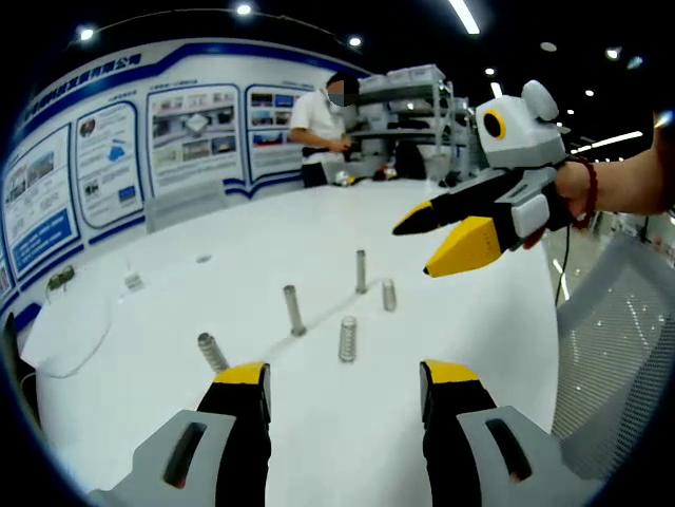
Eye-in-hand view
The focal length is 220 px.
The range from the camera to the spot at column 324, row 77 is 224cm.
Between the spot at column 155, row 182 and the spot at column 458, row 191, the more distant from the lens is the spot at column 155, row 182.
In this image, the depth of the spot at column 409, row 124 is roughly 200cm.
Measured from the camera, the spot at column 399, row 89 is 191cm away.
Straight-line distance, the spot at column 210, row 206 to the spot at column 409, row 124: 209cm.
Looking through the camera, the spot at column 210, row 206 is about 93cm away.
